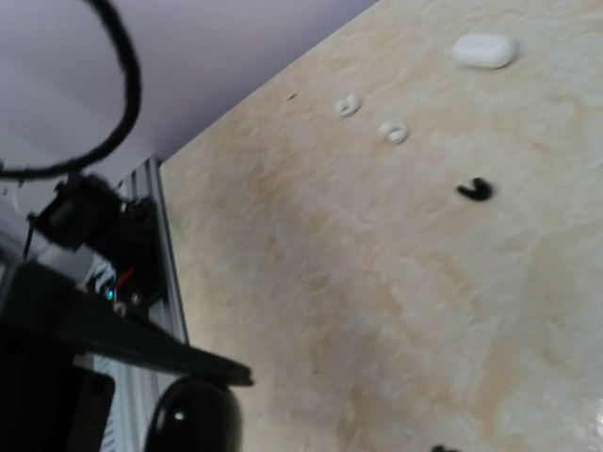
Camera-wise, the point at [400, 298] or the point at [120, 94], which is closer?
point at [400, 298]
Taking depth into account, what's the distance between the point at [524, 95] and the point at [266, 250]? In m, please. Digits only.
0.29
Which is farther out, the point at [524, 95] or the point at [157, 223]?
point at [157, 223]
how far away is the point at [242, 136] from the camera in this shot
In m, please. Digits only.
0.63
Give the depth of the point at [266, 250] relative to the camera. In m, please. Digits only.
0.47
